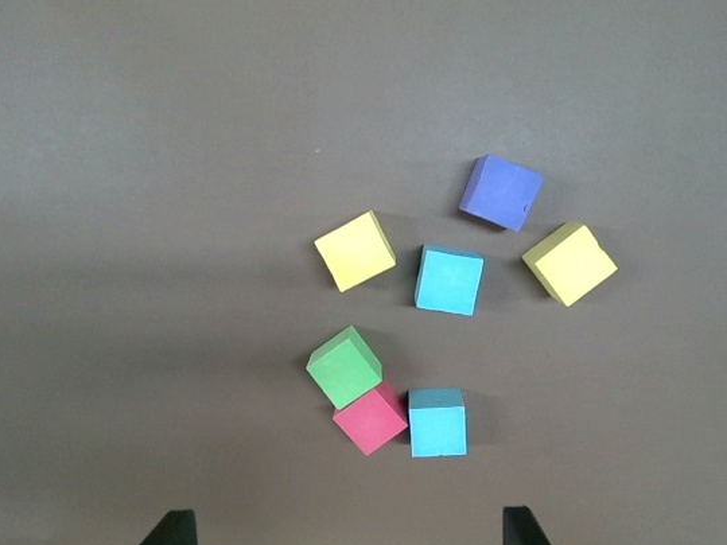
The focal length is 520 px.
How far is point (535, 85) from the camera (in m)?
0.54
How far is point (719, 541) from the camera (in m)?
0.66
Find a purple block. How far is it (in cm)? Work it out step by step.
Position in the image: (504, 189)
Edges: (470, 179), (531, 204)
Size in pixels = sqrt((531 - 470)^2 + (204 - 179)^2) = 66 px
Real size: about 6.5 cm
Depth = focal length * real size / size in pixels = 520 * 6.5 / 66 = 51.2 cm
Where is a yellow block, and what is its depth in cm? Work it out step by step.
Position in the image: (568, 261)
Edges: (542, 283), (597, 242)
Size in pixels = sqrt((597 - 542)^2 + (283 - 242)^2) = 69 px
Real size: about 6.7 cm
Depth = focal length * real size / size in pixels = 520 * 6.7 / 69 = 50.5 cm
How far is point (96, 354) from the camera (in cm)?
61.4
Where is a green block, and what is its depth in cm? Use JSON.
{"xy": [345, 366], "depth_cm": 55.0}
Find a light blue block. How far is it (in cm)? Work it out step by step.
Position in the image: (450, 275)
Edges: (444, 310), (454, 249)
Size in pixels = sqrt((454 - 444)^2 + (310 - 249)^2) = 62 px
Real size: about 6.3 cm
Depth = focal length * real size / size in pixels = 520 * 6.3 / 62 = 52.8 cm
